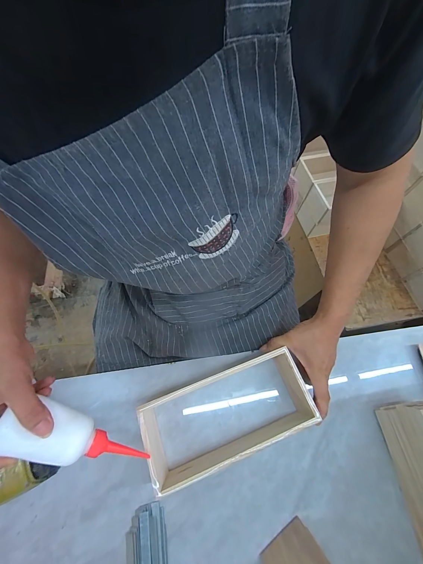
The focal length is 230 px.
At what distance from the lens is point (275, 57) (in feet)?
0.452

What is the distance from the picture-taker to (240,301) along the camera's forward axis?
429 mm

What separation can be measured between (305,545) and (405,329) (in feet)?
1.334

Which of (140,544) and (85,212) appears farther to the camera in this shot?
(140,544)

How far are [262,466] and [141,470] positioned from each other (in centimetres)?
19.8

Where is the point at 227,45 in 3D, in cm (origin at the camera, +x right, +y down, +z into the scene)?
(0.9, -13.8, 13.5)

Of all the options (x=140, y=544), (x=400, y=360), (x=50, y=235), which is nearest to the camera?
(x=50, y=235)

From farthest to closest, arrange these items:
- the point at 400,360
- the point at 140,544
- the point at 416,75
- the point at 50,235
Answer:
the point at 400,360, the point at 140,544, the point at 50,235, the point at 416,75

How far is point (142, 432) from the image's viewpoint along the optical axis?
0.331 metres

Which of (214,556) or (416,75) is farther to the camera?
(214,556)

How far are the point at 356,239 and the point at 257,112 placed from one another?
0.236 m

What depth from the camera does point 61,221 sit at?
0.250m

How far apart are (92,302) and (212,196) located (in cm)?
118.6

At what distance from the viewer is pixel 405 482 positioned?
35.2 centimetres

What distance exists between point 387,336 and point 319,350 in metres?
0.213

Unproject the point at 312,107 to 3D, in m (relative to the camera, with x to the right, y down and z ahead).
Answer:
(0.077, -0.133, 0.177)

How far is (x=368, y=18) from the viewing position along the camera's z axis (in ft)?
0.477

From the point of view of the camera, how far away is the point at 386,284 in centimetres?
75.9

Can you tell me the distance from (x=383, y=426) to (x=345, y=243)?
1.026ft

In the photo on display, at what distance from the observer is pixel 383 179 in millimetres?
283

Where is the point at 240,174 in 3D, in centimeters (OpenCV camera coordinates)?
(2.6, -9.5, 20.4)

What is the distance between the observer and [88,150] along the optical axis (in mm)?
181

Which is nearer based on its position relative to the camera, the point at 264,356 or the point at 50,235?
the point at 50,235
